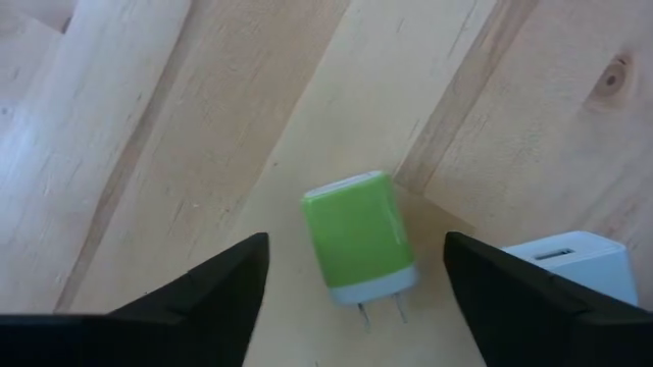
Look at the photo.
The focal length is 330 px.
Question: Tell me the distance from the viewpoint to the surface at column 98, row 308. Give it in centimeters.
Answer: The surface at column 98, row 308 has a depth from the camera of 13.2 centimeters.

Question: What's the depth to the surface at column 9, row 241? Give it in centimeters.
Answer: The distance from the camera to the surface at column 9, row 241 is 13.0 centimeters.

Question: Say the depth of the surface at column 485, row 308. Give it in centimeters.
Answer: Measured from the camera, the surface at column 485, row 308 is 8.4 centimeters away.

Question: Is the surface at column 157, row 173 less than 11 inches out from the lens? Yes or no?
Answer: Yes.

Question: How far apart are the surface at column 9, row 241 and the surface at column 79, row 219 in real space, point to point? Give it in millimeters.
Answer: A string stretched from the surface at column 9, row 241 to the surface at column 79, row 219 would measure 31 millimeters.

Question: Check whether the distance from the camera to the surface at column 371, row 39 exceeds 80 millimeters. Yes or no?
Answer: Yes.

